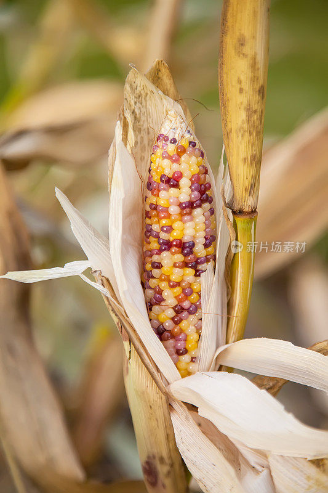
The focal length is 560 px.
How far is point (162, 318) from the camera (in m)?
0.295
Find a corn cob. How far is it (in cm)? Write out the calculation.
Pixel: (176, 243)
Edge pixels: (176, 127), (182, 376)
Apparent span = sqrt((182 - 176)^2 + (376 - 127)^2) = 249 px
Physical span: about 12.8 cm
Depth = focal length * physical span / apparent span = 560 * 12.8 / 249 = 28.8 cm
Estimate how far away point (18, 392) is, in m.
0.381
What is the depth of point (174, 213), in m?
0.281
